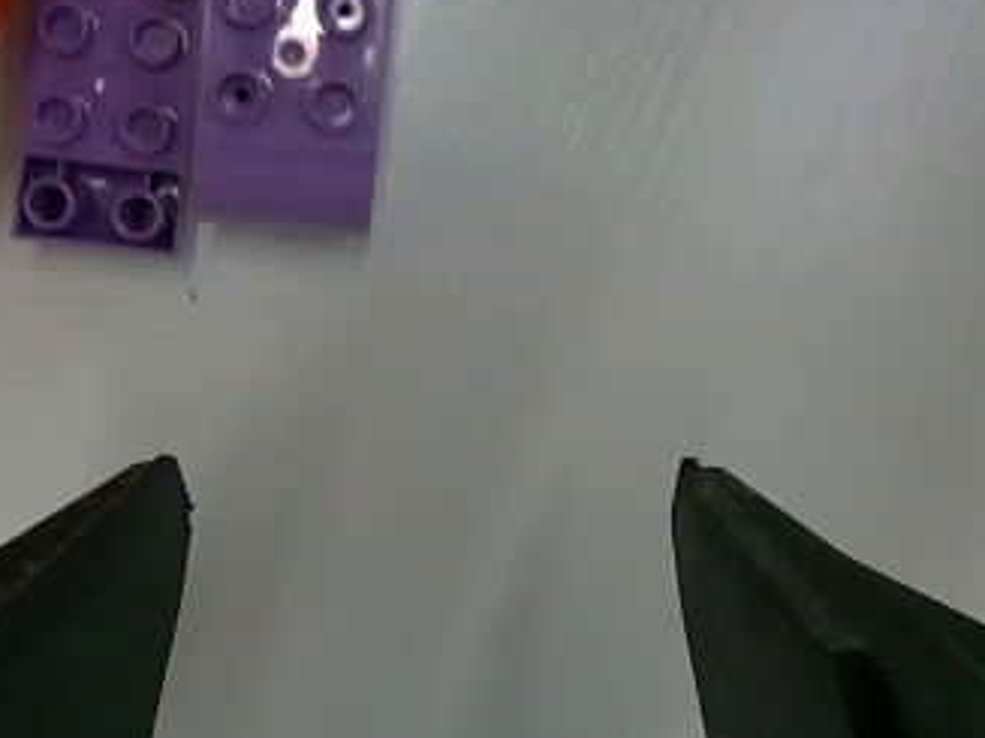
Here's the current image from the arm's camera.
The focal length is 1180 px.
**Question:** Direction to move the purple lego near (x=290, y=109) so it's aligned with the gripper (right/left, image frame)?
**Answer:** right

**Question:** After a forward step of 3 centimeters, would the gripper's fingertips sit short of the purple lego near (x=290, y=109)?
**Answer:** Yes

